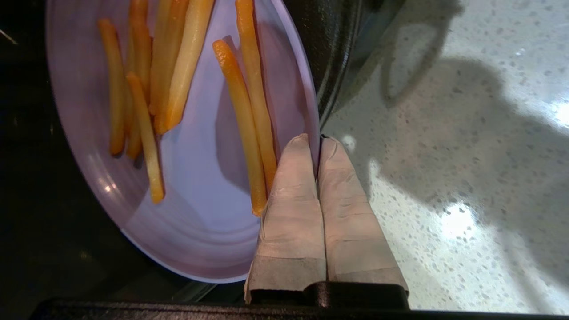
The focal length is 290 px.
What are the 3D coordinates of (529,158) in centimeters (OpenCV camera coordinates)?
(13.0, -0.1, 15.1)

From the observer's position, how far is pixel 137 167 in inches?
8.07

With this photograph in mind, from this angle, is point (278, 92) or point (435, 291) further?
point (435, 291)

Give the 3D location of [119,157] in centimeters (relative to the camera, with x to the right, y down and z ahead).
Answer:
(-12.0, -0.2, 20.4)

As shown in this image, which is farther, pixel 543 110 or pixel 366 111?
pixel 366 111

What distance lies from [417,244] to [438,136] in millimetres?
82

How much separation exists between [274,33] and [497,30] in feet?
0.371

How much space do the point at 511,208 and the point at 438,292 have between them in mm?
85

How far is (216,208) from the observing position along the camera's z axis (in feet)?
0.596

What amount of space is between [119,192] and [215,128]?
0.096 metres

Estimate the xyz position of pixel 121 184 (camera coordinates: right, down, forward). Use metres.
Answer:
(-0.119, 0.017, 0.204)

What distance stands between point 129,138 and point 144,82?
0.044 meters

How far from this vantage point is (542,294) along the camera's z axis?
170 mm

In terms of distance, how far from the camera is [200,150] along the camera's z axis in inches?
6.97

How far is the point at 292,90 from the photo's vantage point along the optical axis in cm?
12.8

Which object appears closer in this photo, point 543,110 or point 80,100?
point 543,110

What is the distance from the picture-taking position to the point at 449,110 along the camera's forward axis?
0.165 meters

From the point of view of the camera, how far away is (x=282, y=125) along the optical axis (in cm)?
13.5

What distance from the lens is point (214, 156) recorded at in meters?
0.173

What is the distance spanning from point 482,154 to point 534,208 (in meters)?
0.040

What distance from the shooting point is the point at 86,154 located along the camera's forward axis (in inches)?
7.94
